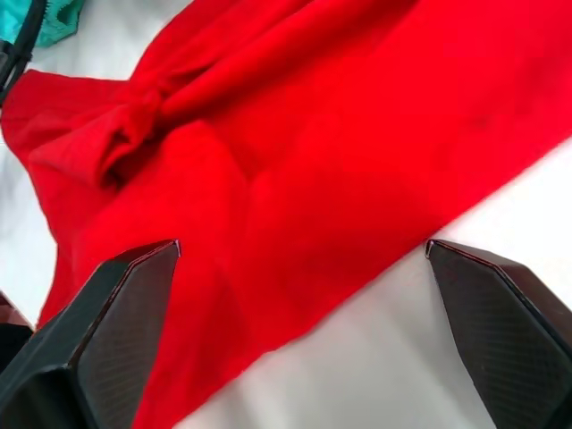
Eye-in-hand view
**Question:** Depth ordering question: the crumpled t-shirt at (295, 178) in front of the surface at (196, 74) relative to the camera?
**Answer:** yep

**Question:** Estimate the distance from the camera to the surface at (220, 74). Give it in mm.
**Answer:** 132 mm

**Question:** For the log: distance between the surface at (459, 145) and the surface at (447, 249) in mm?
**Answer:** 30 mm

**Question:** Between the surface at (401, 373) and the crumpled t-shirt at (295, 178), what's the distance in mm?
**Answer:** 64 mm

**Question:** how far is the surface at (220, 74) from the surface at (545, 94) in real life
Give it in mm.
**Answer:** 104 mm

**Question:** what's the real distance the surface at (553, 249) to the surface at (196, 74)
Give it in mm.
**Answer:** 143 mm

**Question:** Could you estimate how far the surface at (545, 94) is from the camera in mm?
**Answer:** 90 mm

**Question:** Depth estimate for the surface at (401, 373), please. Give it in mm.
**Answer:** 97 mm

